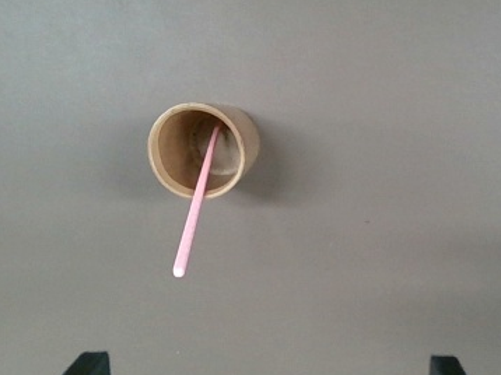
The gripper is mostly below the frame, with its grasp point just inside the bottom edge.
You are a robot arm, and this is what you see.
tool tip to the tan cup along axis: 0.372 m
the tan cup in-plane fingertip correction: left: 0.111 m, then up: 0.057 m
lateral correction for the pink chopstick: left: 0.081 m
